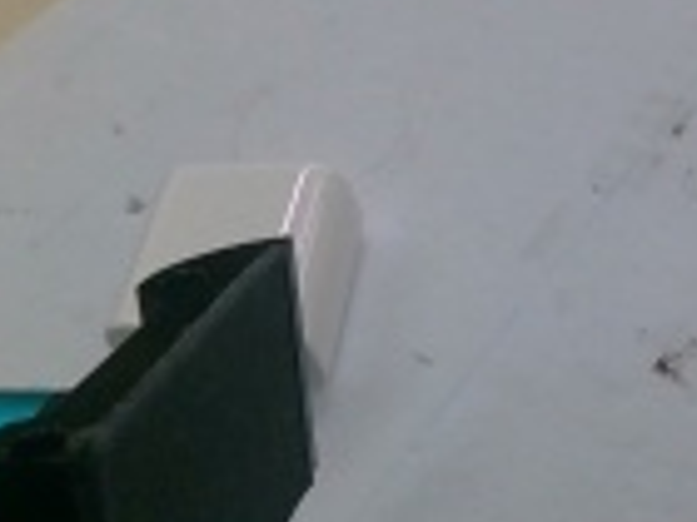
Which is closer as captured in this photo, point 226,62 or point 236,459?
point 236,459

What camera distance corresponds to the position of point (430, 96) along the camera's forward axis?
1.033 feet

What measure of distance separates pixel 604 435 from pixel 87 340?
133mm

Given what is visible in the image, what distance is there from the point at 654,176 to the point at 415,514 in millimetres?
108

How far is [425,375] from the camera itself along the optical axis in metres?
0.257

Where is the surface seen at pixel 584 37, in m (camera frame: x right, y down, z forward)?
(0.070, -0.066, 0.315)

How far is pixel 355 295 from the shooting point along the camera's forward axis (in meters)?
0.277

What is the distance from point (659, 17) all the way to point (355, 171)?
0.332 feet

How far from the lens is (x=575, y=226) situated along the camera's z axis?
0.893ft

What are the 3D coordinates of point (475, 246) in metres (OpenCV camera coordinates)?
(0.033, -0.004, 0.277)

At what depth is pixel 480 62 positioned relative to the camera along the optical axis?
31.9 cm

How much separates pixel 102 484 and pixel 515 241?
20.8 centimetres

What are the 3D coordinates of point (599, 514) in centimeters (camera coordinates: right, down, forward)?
(5.3, 5.4, 22.3)

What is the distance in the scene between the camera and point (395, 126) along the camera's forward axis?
1.020 feet

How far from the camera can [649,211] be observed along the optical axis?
269 mm

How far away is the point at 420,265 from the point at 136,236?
0.080 m

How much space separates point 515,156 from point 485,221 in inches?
0.92

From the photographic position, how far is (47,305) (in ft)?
0.992

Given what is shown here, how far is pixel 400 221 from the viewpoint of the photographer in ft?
0.946
